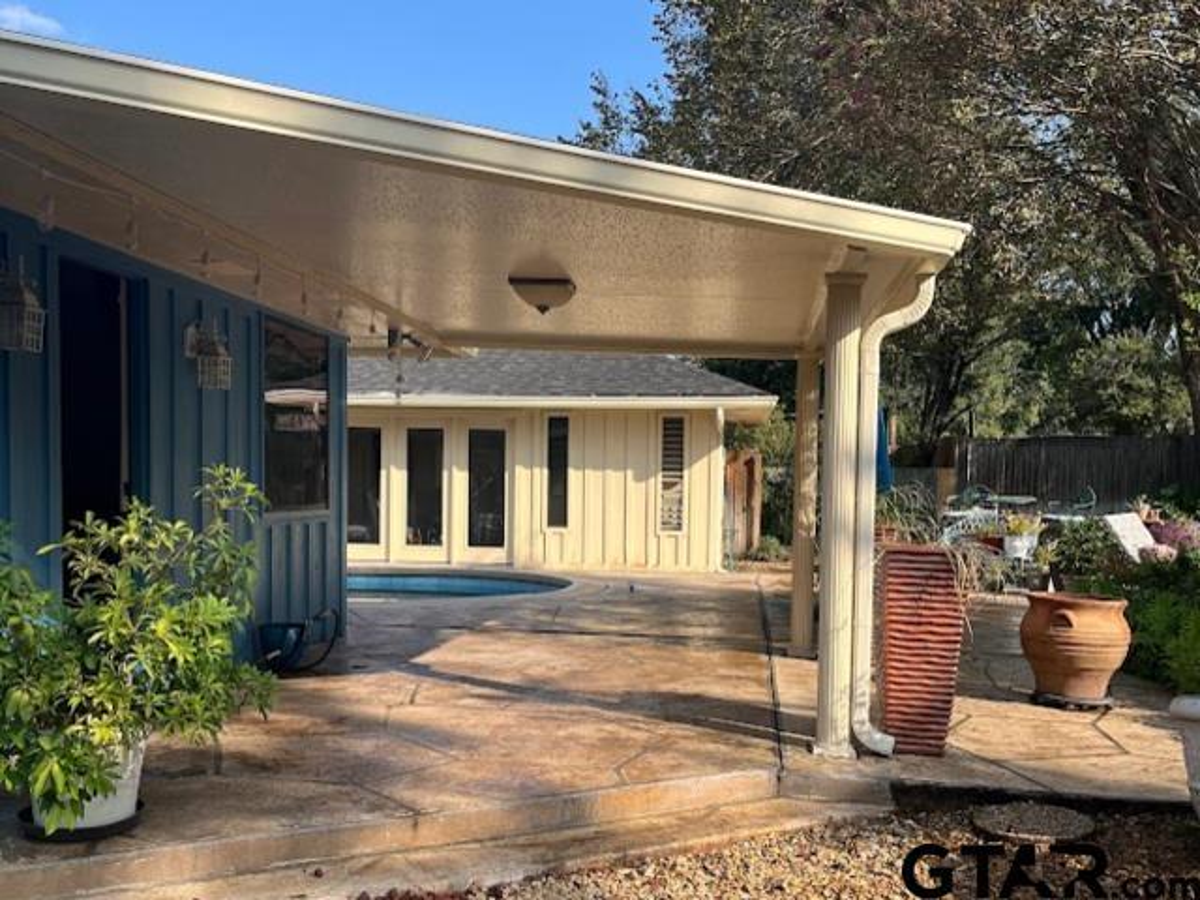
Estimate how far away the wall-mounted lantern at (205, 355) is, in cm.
618.0
